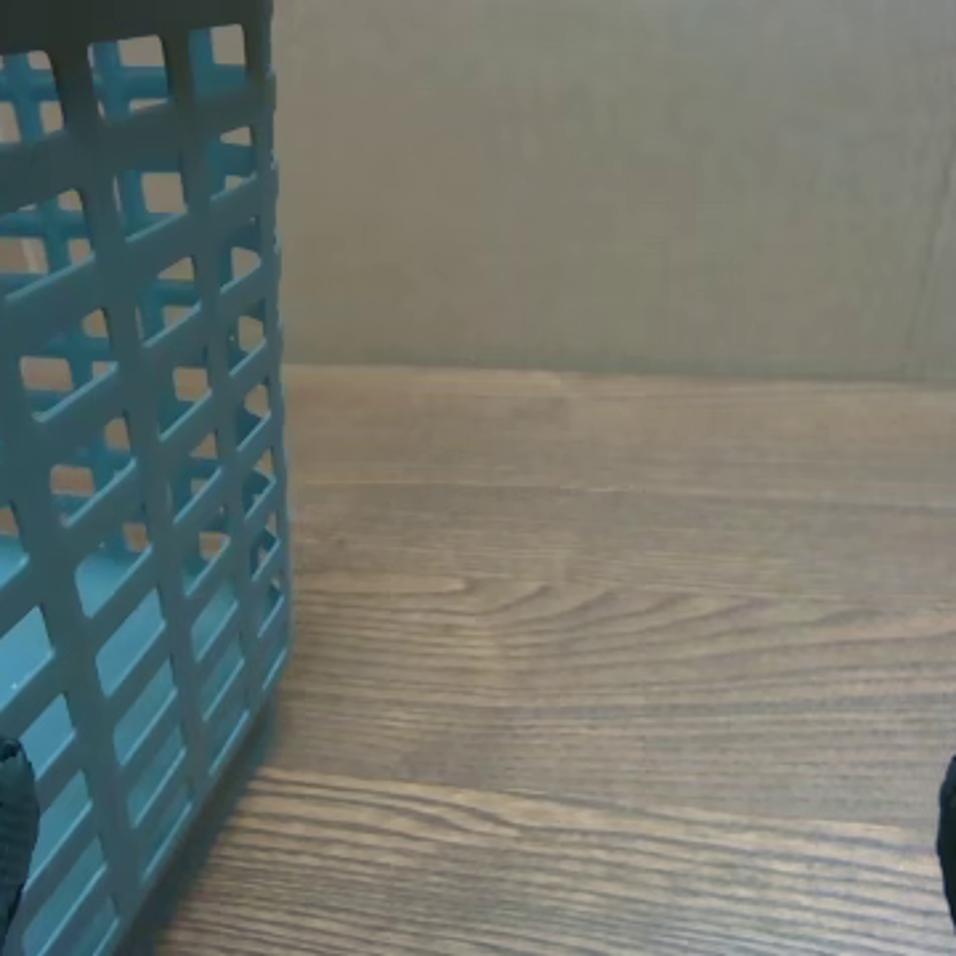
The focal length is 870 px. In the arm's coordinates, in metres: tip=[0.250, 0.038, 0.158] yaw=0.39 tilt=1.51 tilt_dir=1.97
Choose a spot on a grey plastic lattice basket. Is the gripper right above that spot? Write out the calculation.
Grey plastic lattice basket: pixel (83, 628)
Going straight down, the gripper lands: below the picture
Error right in the picture: about -0.082 m
Error up in the picture: about 0.072 m
Picture right, in the arm's axes = (cos(yaw), sin(yaw)) = (cos(0.39), sin(0.39)) = (0.925, 0.380)
Picture up, in the arm's axes = (-sin(yaw), cos(yaw)) = (-0.380, 0.925)
Move = error right * picture right + error up * picture up = -0.082 * (0.925, 0.380) + 0.072 * (-0.380, 0.925) = (-0.103, 0.035) m
Goal = tip + move = (0.250, 0.038) + (-0.103, 0.035) = (0.147, 0.073) m
Distance to move = sqrt((-0.103)^2 + 0.035^2) = 0.109 m
Lined up (within 0.02 m)? 0.109 >= 0.02, so no
